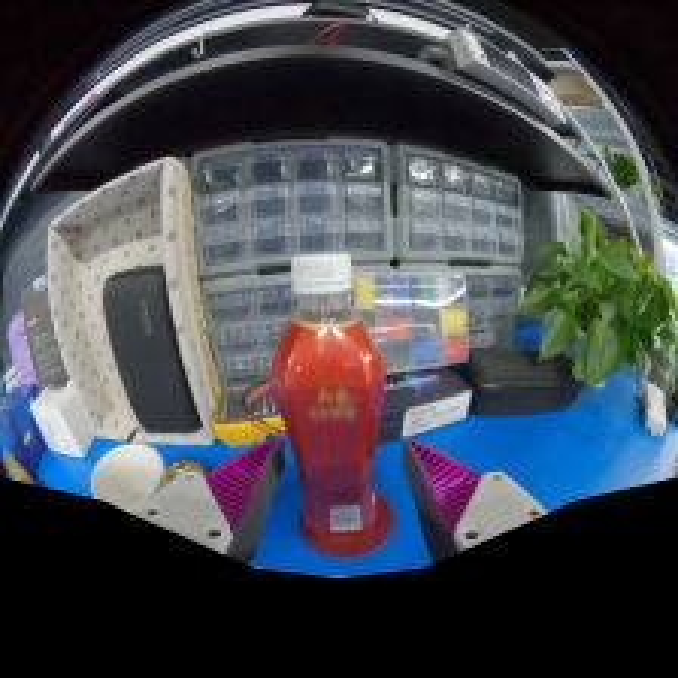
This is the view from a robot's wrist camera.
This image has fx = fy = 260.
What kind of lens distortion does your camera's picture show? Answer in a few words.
Strong fisheye distortion
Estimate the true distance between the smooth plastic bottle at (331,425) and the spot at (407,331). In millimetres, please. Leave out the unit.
240
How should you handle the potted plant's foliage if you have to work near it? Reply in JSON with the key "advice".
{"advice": "Move slowly and avoid squeezing or pulling the leaves, as they tear easily."}
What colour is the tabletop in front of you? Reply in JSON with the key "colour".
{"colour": "blue"}
